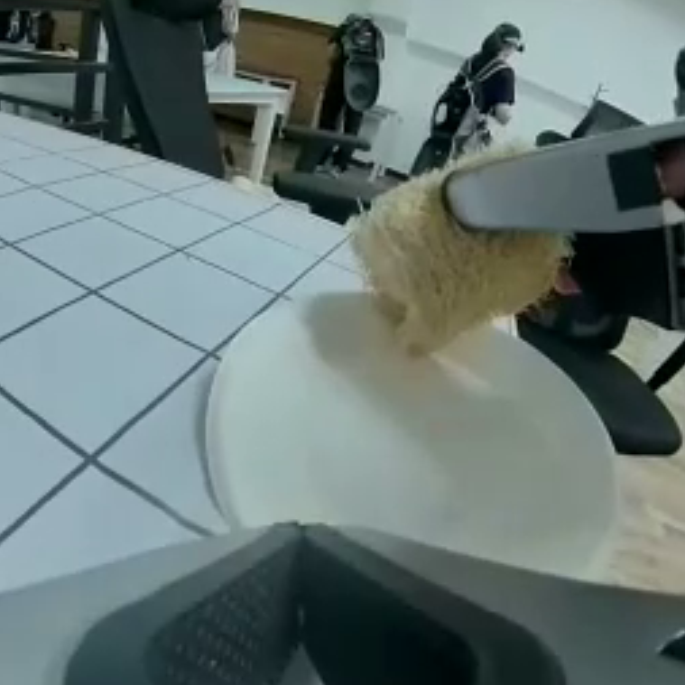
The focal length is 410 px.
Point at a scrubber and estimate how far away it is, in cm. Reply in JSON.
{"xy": [453, 261], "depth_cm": 16.1}
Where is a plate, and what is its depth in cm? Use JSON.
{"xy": [404, 453], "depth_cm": 15.6}
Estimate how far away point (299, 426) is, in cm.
14.8
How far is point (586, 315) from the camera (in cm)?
116.8
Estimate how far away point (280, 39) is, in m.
4.07
